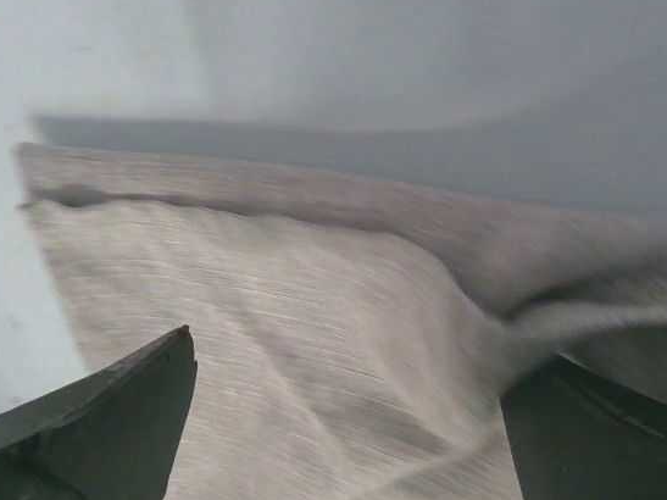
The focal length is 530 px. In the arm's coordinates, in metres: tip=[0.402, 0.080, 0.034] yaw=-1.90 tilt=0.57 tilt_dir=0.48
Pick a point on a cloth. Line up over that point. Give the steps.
Cloth: at (376, 296)
Where the gripper would land: (364, 313)
Offset right in the image ≈ 0.004 m
Offset up in the image ≈ 0.008 m
Image right, in the arm's axes = (cos(yaw), sin(yaw)) = (cos(-1.90), sin(-1.90)) = (-0.323, -0.946)
Image up, in the arm's axes = (-sin(yaw), cos(yaw)) = (0.946, -0.323)
Move = offset right × image right + offset up × image up = 0.004 × (-0.323, -0.946) + 0.008 × (0.946, -0.323) = (0.006, -0.006) m
New position = tip + move = (0.402, 0.080) + (0.006, -0.006) = (0.408, 0.074) m
Distance to move = √(0.006² + (-0.006)²) = 0.008 m
Lined up already (within 0.02 m)? 0.008 < 0.02, so yes
